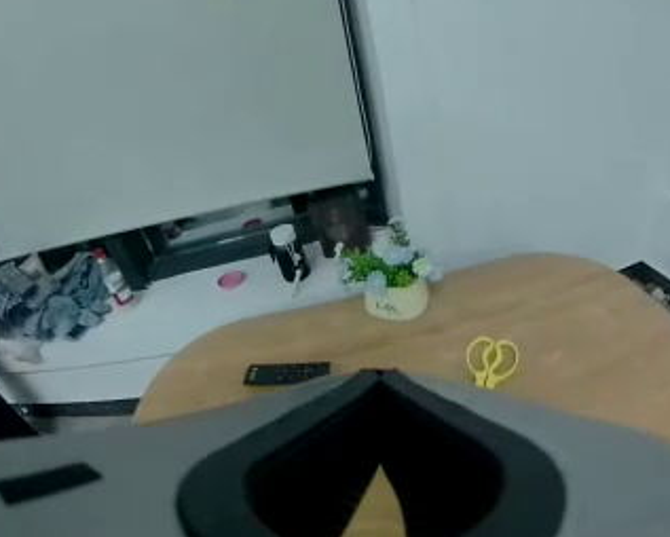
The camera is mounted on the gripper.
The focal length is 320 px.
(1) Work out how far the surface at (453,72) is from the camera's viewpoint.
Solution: 56.8 cm or so.
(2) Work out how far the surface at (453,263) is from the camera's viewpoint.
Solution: 83.1 cm or so.
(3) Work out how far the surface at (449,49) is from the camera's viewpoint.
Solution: 54.0 cm or so.
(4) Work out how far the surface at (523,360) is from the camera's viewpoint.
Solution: 45.4 cm or so.
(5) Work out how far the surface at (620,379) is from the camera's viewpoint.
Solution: 36.3 cm or so.
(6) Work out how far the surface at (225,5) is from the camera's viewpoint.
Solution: 59.8 cm or so.
